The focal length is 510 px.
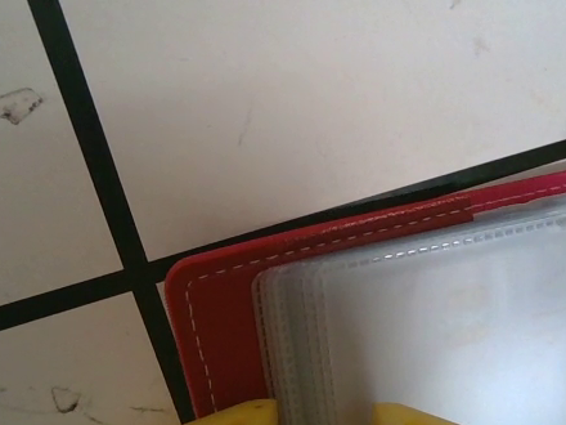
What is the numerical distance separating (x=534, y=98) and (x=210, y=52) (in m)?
0.062

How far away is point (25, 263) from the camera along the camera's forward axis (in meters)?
0.081

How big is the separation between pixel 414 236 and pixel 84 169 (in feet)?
0.184

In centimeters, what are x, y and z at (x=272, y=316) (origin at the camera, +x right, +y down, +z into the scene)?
(-0.2, 1.7, 8.5)

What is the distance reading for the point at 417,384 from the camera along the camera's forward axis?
9.4cm

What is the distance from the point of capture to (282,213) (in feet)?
0.293

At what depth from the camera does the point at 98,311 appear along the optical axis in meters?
0.085

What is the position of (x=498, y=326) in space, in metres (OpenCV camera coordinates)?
(0.042, 0.022, 0.095)

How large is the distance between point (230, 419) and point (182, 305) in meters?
0.020

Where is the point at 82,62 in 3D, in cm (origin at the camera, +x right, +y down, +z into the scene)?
(-2.9, -2.2, 7.7)

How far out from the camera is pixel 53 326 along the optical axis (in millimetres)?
84

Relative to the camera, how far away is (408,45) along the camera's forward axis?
0.288ft

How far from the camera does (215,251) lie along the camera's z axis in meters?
0.084

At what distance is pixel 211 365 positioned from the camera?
8.6 cm

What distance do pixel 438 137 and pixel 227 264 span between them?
0.147 feet

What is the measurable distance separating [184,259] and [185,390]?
0.026 meters

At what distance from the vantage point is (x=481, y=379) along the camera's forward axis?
0.318 feet

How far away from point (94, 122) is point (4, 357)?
0.133ft
